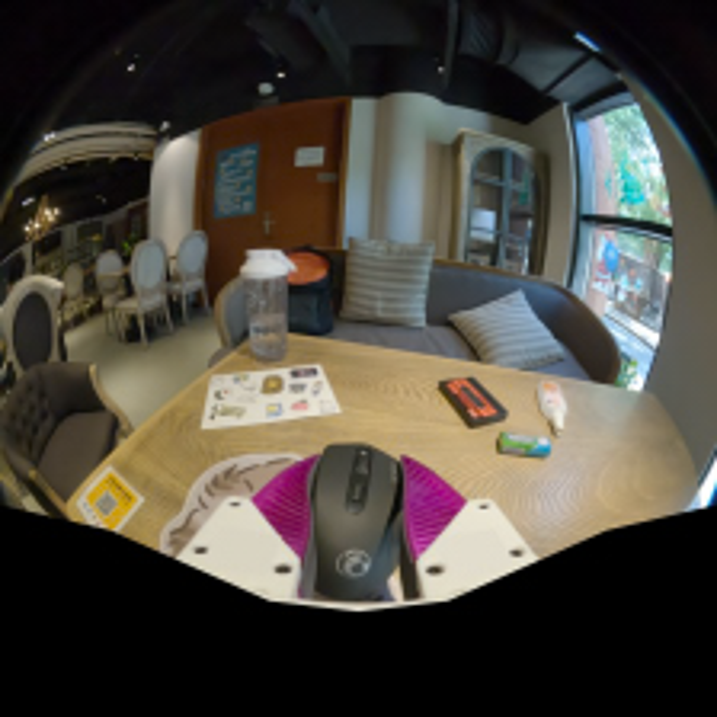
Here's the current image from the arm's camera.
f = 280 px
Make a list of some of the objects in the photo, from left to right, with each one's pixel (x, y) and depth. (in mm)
white dining chair: [148, 260], 1978 mm
white dining chair: [187, 280], 2663 mm
white dining chair: [232, 302], 1161 mm
clear plastic bottle: [264, 273], 461 mm
white sticker sheet: [270, 395], 457 mm
black bag: [312, 283], 1278 mm
striped pillow: [385, 280], 1340 mm
striped pillow: [507, 334], 1122 mm
green battery: [510, 443], 347 mm
white glue bottle: [552, 401], 425 mm
gray sofa: [593, 356], 987 mm

